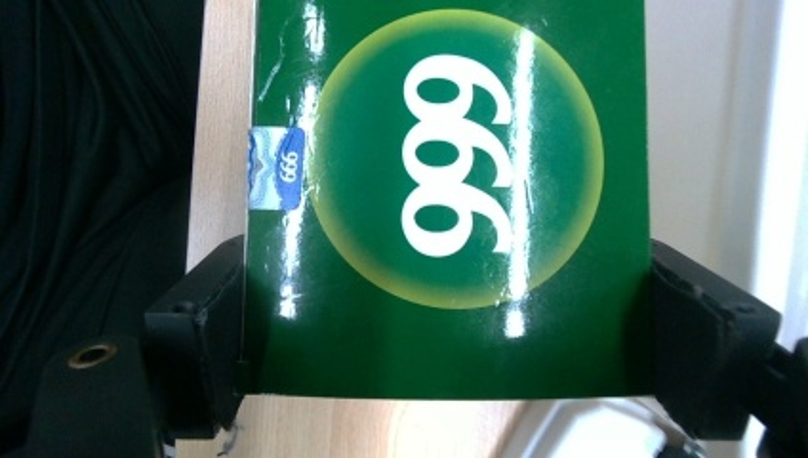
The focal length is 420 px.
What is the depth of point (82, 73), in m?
0.281
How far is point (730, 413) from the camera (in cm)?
6.8
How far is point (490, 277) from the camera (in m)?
0.079
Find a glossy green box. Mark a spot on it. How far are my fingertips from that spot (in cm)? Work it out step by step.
Where the fingertips would meet: pixel (436, 252), depth ≈ 11.2 cm
Glossy green box: pixel (450, 258), depth ≈ 8.0 cm
Ahead = object depth - fingertip depth = 8.0 - 11.2 = -3.2 cm
Right of the fingertips ≈ 0.0 cm
Down from the fingertips ≈ -0.1 cm
Distance = sqrt(ahead^2 + right^2 + down^2) = sqrt((-3.2)^2 + 0.0^2 + (-0.1)^2) = 3.2 cm
